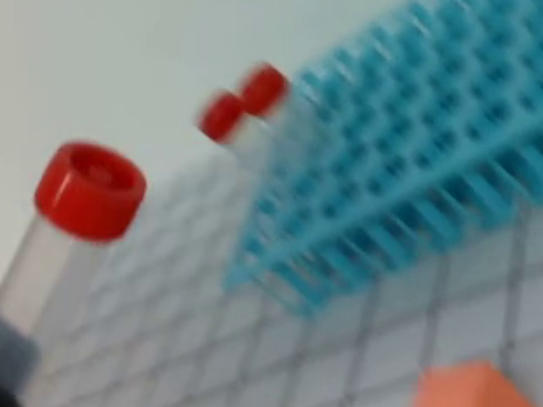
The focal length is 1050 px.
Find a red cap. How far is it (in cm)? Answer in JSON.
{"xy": [265, 87], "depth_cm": 52.8}
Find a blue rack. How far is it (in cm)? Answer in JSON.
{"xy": [509, 82], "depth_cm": 46.2}
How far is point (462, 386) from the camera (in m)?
0.37
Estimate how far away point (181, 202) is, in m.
0.75
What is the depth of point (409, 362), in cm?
45.0
